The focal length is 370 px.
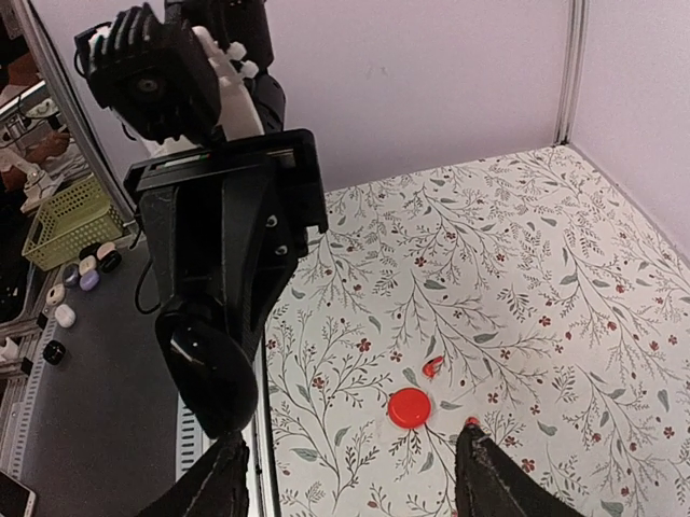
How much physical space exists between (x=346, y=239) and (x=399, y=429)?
12.86 inches

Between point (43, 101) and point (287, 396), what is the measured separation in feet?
2.624

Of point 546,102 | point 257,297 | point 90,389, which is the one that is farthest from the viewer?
point 546,102

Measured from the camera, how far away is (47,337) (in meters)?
0.561

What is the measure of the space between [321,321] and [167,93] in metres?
0.428

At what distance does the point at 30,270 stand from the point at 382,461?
4.692 feet

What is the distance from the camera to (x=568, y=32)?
0.592 metres

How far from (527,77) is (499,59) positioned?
3.44 inches

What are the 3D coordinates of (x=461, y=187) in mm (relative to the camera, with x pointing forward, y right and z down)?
(665, 218, -129)

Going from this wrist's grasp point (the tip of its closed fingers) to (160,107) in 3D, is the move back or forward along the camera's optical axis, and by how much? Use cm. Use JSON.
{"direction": "forward", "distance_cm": 1.8}

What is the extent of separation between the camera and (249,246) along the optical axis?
14.0 cm

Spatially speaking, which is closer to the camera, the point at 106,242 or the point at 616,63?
the point at 616,63

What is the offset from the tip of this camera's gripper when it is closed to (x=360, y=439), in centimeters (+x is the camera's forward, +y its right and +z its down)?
(29.1, 1.5, 15.7)

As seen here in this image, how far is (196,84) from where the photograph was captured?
10.7cm

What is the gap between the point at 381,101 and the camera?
0.670 metres

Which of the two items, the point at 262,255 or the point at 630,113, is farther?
the point at 630,113

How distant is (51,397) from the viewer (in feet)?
1.516

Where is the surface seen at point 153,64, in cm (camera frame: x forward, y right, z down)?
(9.2, -5.9, -5.9)

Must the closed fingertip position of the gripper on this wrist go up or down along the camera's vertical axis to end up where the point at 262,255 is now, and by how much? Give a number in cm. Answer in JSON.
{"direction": "up", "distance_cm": 5.3}

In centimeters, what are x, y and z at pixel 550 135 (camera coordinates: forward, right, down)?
(78.1, 50.4, -30.0)

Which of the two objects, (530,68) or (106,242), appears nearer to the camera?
(530,68)

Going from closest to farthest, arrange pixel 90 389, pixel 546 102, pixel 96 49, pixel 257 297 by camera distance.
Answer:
pixel 96 49 → pixel 257 297 → pixel 90 389 → pixel 546 102

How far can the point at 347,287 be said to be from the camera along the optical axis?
0.545 m

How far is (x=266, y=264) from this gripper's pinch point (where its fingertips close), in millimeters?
106

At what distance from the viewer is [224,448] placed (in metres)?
0.082

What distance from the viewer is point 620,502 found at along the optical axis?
0.861 feet

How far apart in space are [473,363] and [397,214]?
30.4 cm
